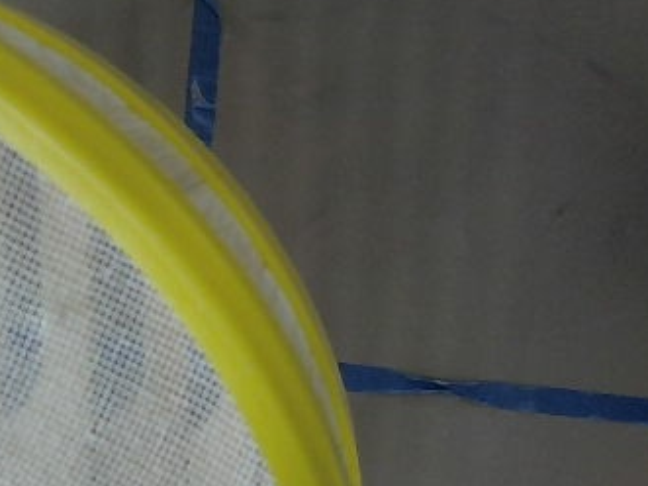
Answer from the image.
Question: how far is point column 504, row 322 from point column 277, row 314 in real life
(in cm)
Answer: roughly 21 cm

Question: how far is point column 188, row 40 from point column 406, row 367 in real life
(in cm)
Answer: roughly 13 cm

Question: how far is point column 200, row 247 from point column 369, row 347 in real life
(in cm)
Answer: roughly 21 cm

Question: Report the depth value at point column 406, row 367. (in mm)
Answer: That's 320 mm.

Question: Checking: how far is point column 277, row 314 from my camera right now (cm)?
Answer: Looks like 12 cm.

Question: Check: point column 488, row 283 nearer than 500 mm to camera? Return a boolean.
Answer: True

